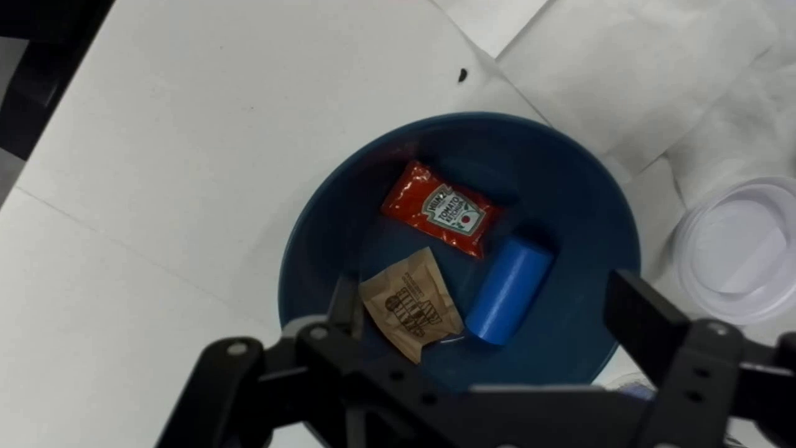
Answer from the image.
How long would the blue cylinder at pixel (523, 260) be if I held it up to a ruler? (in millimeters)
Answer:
62 mm
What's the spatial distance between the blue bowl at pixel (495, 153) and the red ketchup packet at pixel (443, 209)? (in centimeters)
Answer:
4.2 cm
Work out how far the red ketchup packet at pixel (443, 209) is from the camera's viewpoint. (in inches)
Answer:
10.1 in
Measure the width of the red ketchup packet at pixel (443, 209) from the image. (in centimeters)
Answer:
3.2 cm
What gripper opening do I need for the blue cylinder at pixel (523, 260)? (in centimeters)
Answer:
2.9 cm
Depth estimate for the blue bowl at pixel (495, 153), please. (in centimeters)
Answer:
24.2 cm
